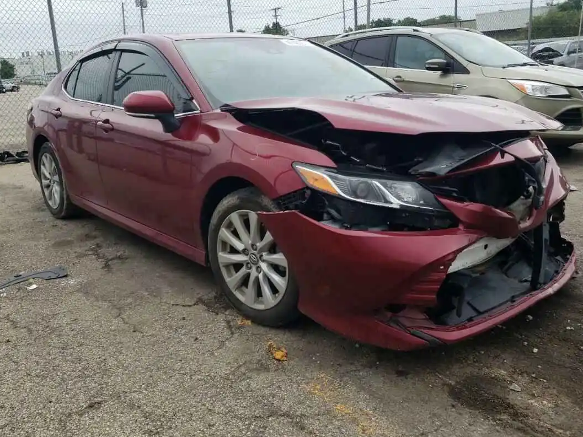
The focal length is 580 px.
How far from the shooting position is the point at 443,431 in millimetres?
2233

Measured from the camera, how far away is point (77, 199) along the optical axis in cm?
484

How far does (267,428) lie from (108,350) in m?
1.07

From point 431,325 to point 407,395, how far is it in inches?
12.4

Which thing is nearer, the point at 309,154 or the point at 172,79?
the point at 309,154

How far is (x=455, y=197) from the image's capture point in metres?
2.53

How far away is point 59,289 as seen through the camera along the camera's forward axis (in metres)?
3.75

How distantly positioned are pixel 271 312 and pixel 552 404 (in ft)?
4.47

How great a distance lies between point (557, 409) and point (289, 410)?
1.08m

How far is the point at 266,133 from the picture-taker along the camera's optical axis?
2.92 m

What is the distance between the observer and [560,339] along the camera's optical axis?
9.37ft

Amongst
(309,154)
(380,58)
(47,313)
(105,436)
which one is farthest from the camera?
(380,58)

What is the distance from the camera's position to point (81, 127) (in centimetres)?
442

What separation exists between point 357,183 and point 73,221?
11.8 ft

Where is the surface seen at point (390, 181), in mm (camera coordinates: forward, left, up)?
(2515, -430, 162)

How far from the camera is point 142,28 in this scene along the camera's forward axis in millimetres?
8014

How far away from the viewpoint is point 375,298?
247 centimetres

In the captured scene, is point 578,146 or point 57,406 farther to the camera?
point 578,146

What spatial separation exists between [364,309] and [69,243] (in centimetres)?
302

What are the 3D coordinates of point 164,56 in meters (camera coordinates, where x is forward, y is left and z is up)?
(3.65, 0.80, 1.02)

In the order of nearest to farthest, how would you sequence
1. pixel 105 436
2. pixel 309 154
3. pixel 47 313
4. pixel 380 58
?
pixel 105 436, pixel 309 154, pixel 47 313, pixel 380 58

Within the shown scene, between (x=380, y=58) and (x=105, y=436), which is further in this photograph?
(x=380, y=58)

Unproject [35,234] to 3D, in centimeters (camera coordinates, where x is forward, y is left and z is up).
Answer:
(497, 219, -14)
